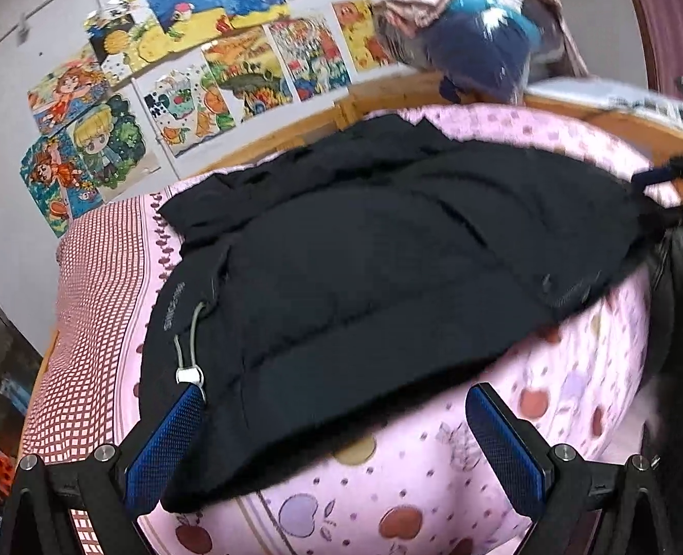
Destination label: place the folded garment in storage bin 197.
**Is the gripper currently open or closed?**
It is open.

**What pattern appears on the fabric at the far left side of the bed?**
The fabric there bears a red and white checked pattern.

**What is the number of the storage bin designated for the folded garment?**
Storage bin 197.

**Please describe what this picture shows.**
A black garment with a drawstring lies spread across a bed with patterned bedding, with colourful drawings on the wall behind it and two gripper fingers in the foreground.

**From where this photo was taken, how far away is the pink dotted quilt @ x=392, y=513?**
11.2 centimetres

